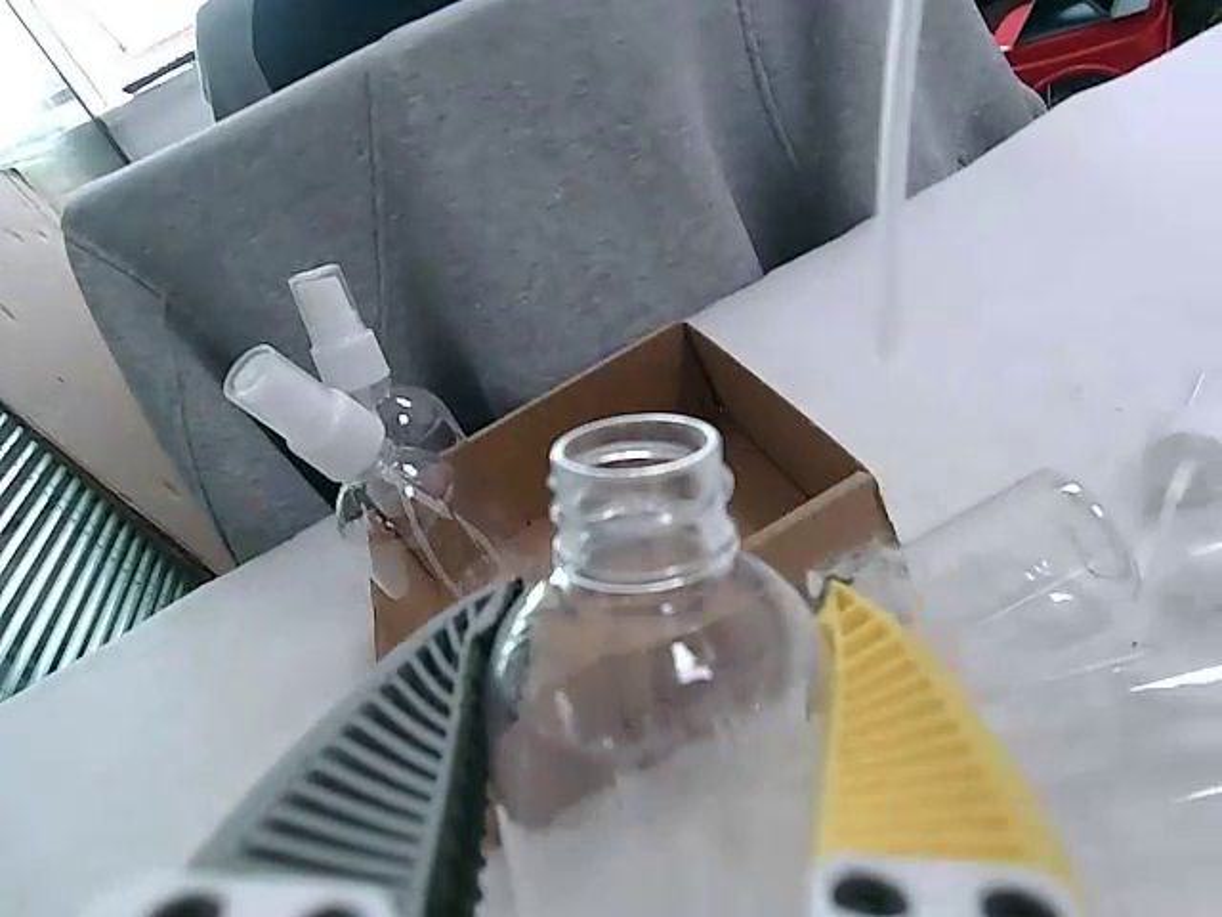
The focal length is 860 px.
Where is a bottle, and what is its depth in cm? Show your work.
Location: (655, 679)
Endpoints: (491, 665), (818, 665)
Apparent size = 818 - 491 = 327 px
True size ≈ 3.9 cm
Depth = focal length · true size / apparent size = 860 · 3.9 / 327 = 10.3 cm
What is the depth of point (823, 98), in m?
0.471
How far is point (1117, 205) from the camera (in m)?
0.393
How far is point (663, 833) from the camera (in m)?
0.098
